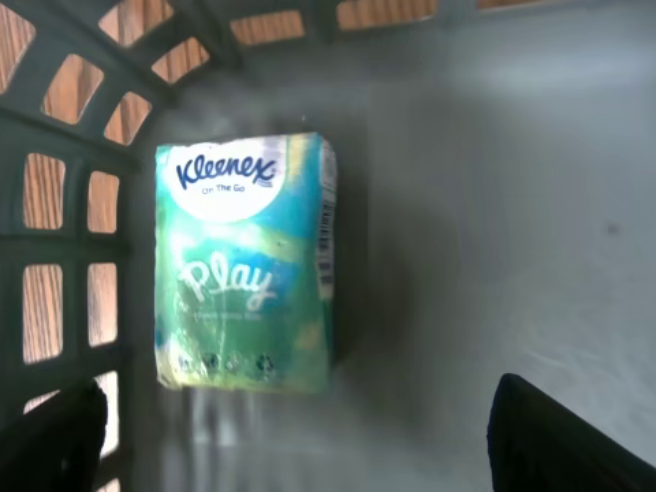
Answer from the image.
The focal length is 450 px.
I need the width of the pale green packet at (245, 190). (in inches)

2.1in

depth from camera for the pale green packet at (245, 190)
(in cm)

Depth: 12.6cm.

